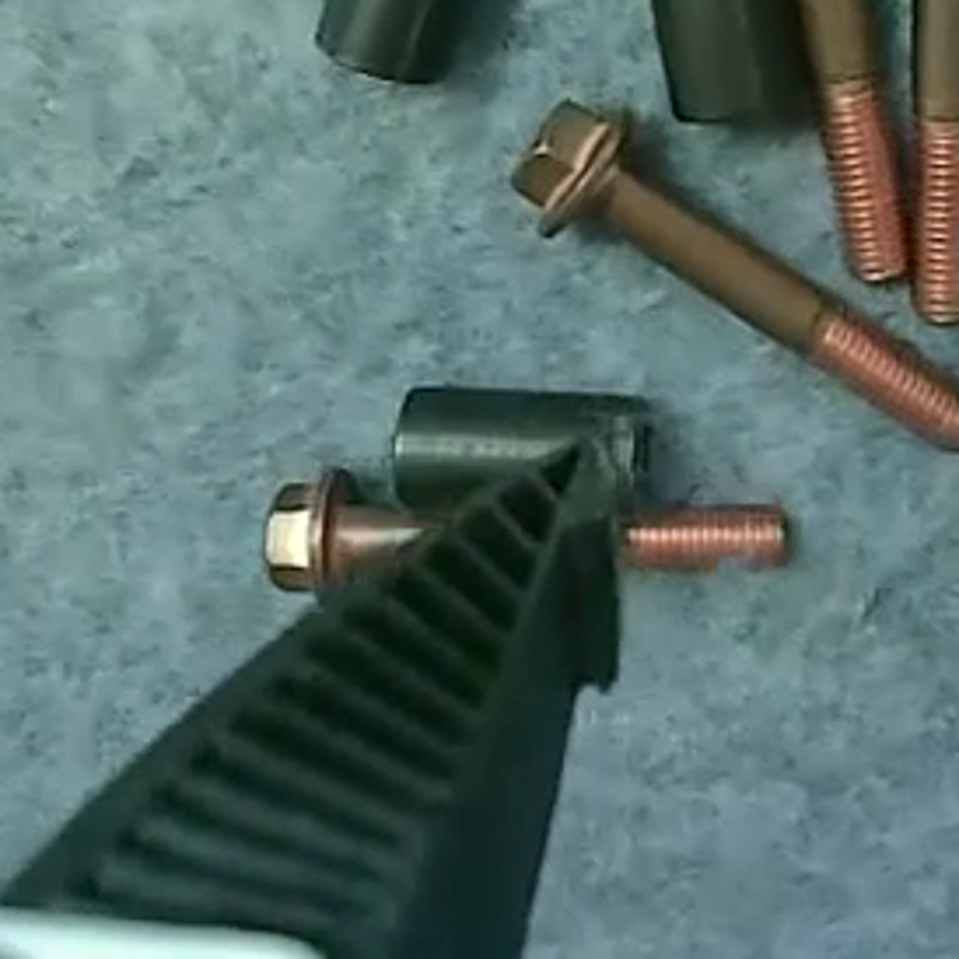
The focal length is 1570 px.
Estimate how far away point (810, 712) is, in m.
0.241
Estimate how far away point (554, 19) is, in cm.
22.0
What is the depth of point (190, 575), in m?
0.244
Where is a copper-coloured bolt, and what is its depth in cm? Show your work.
Location: (572, 169)
Edge pixels: (531, 147), (917, 353)
Apparent size = √((917 - 531)² + (353 - 147)²) = 438 px
Physical size ≈ 6.2 cm
Depth = focal length × physical size / apparent size = 1570 × 6.2 / 438 = 22.2 cm
